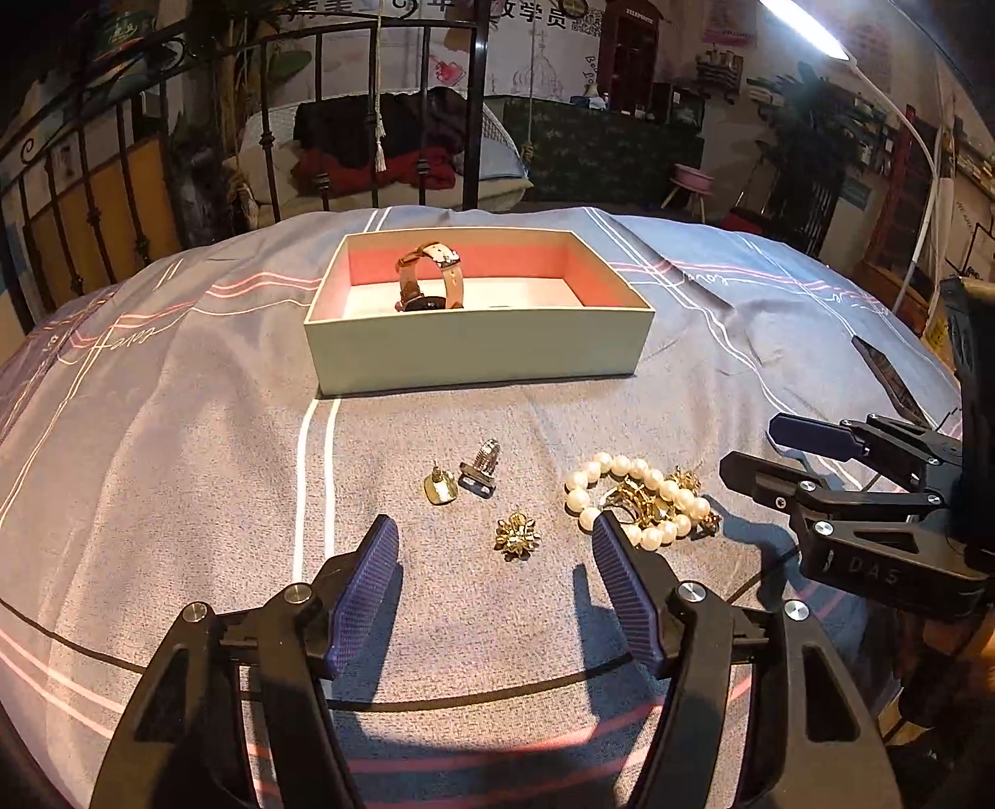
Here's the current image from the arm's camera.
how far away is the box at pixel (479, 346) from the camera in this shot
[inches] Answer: 7.9
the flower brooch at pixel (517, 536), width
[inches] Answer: 0.7
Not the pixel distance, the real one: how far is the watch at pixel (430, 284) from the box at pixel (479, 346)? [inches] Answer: 5.5
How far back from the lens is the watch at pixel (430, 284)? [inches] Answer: 12.1
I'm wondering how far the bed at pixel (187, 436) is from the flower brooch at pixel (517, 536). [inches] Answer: 7.4
